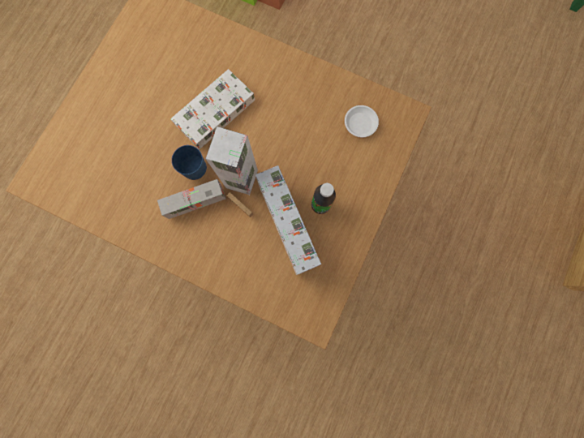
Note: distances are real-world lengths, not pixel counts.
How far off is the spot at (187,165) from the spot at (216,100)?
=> 19.9cm
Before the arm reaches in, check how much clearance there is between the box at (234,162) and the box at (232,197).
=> 1.4cm
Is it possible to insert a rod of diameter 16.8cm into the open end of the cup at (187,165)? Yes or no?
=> no
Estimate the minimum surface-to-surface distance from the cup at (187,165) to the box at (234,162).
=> 6.5cm
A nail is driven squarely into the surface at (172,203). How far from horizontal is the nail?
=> 90°
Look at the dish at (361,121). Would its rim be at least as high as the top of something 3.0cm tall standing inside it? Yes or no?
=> no
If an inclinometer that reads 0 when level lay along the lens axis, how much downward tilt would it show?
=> 80°
